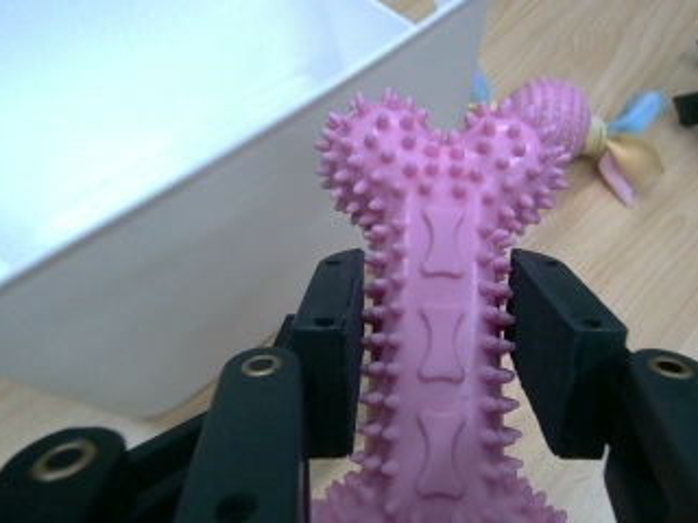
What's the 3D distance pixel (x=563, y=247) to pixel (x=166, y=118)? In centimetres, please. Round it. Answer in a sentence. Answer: distance from pixel (x=563, y=247) to pixel (x=166, y=118) is roughly 27 centimetres
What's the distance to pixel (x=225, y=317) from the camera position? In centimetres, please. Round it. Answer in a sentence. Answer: Seen from the camera, pixel (x=225, y=317) lies at a depth of 22 centimetres.
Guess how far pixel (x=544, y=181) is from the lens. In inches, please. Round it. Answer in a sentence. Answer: The camera sees pixel (x=544, y=181) at a depth of 4 inches.
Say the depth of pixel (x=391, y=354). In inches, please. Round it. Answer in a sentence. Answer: In this image, the depth of pixel (x=391, y=354) is roughly 3 inches.
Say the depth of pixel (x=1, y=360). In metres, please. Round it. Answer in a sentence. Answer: The distance from the camera to pixel (x=1, y=360) is 0.15 metres.
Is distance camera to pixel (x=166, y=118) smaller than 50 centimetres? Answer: yes
